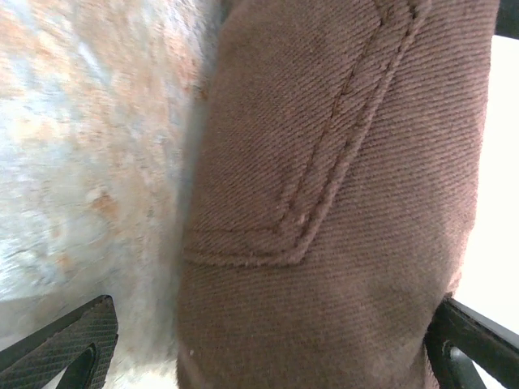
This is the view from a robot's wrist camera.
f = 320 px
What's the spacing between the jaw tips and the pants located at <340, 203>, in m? 0.042
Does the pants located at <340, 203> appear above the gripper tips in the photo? yes
